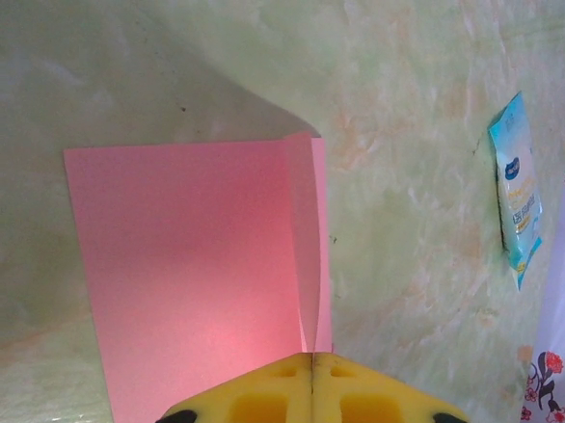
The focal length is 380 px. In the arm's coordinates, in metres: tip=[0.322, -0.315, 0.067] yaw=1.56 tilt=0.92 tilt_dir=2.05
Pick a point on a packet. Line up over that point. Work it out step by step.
Packet: pixel (511, 134)
Where the gripper would land: (201, 305)
Gap right in the picture ≈ 0.305 m
Gap up in the picture ≈ 0.085 m
Picture right, in the arm's axes = (cos(yaw), sin(yaw)) = (cos(1.56), sin(1.56)) = (0.011, 1.000)
Picture up, in the arm's axes = (-sin(yaw), cos(yaw)) = (-1.000, 0.011)
Move = gap right × picture right + gap up × picture up = 0.305 × (0.011, 1.000) + 0.085 × (-1.000, 0.011) = (-0.082, 0.306) m
Goal = tip + move = (0.322, -0.315) + (-0.082, 0.306) = (0.240, -0.009) m
Distance to move = √((-0.082)² + 0.306²) = 0.317 m
Lined up before moving (within 0.02 m)? 0.317 ≥ 0.02, so no
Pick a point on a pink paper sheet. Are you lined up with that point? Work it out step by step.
Pink paper sheet: pixel (196, 260)
Where the gripper would land: (201, 305)
Gap right in the picture ≈ -0.002 m
Gap up in the picture ≈ 0.015 m
Picture right, in the arm's axes = (cos(yaw), sin(yaw)) = (cos(1.56), sin(1.56)) = (0.011, 1.000)
Picture up, in the arm's axes = (-sin(yaw), cos(yaw)) = (-1.000, 0.011)
Move = gap right × picture right + gap up × picture up = -0.002 × (0.011, 1.000) + 0.015 × (-1.000, 0.011) = (-0.015, -0.002) m
Goal = tip + move = (0.322, -0.315) + (-0.015, -0.002) = (0.307, -0.317) m
Distance to move = √((-0.015)² + (-0.002)²) = 0.015 m
Lined up (within 0.02 m)? 0.015 < 0.02, so yes
